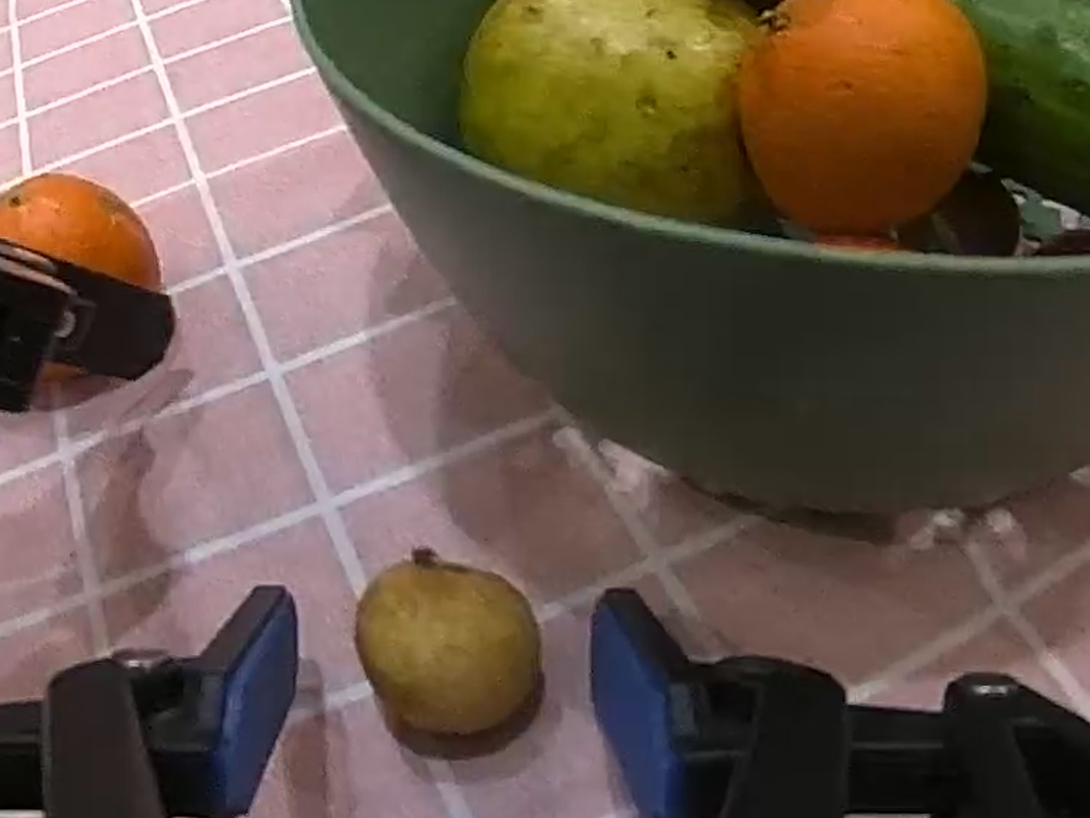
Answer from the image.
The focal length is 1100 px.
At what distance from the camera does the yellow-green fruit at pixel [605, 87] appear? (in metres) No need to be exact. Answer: It's roughly 0.19 metres from the lens.
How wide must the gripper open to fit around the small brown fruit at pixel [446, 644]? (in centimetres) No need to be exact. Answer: About 3 centimetres across.
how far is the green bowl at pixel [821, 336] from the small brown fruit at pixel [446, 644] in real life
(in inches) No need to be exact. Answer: Somewhere around 3 inches.
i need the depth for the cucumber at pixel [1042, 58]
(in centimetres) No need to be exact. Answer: Maybe 16 centimetres.
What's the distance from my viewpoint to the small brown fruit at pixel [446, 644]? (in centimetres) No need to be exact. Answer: 15 centimetres from the camera.
